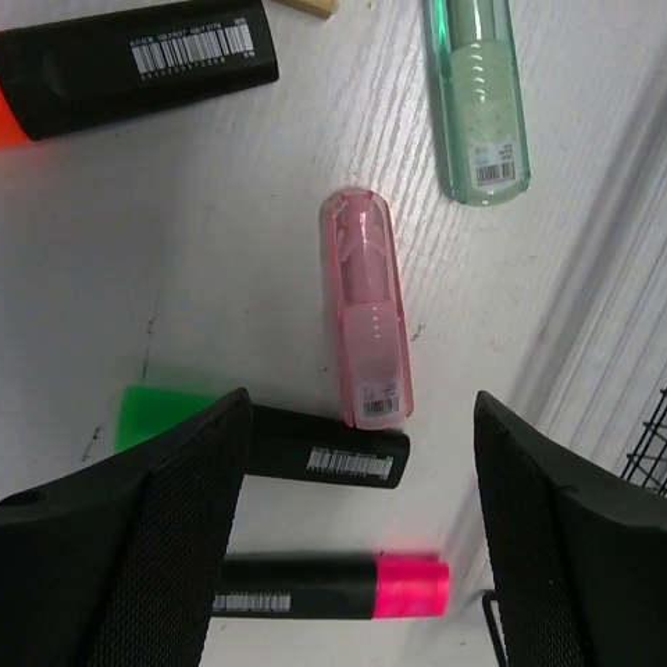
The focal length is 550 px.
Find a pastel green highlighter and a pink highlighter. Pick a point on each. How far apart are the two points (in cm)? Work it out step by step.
Pastel green highlighter: pixel (485, 135), depth: about 17.1 cm
Pink highlighter: pixel (371, 327), depth: about 18.7 cm
Gap in the image plane: about 7.0 cm
Depth gap = 18.7 - 17.1 = 1.6 cm
Straight-line distance = sqrt(gap in the image plane^2 + depth gap^2) = sqrt(7.0^2 + 1.6^2) = 7.2 cm
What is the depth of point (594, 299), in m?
0.21
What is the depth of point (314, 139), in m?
0.17
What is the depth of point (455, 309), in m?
0.20
